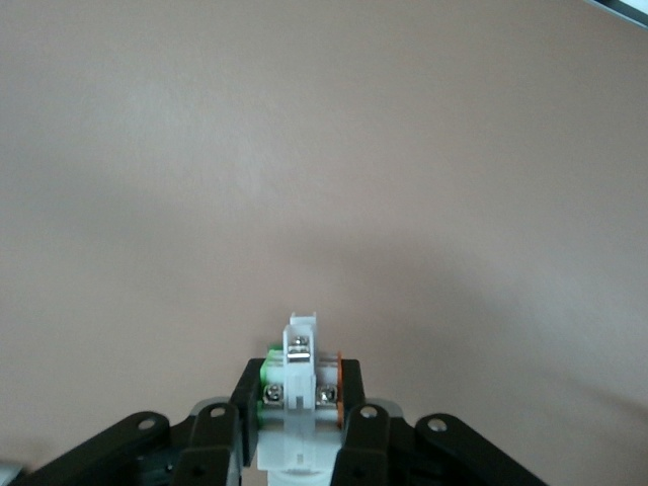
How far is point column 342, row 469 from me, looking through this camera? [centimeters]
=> approximately 8.6 cm
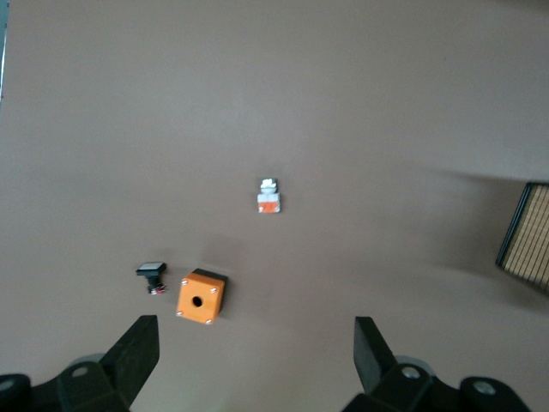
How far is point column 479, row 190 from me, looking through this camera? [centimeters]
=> approximately 57.9 cm
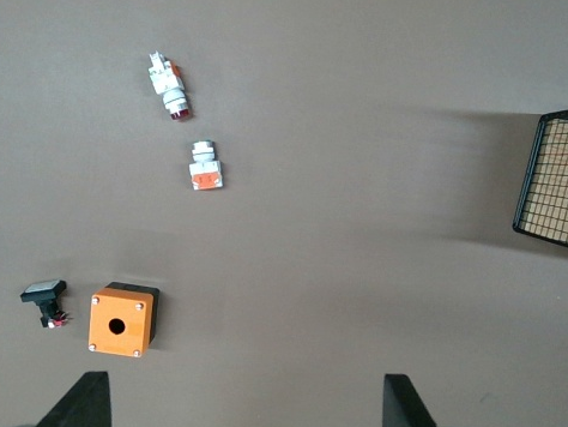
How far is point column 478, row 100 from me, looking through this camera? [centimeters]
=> approximately 61.7 cm
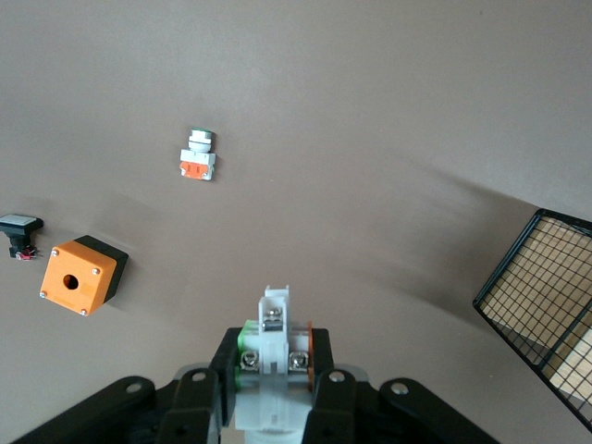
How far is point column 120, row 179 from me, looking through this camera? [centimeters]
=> approximately 49.6 cm
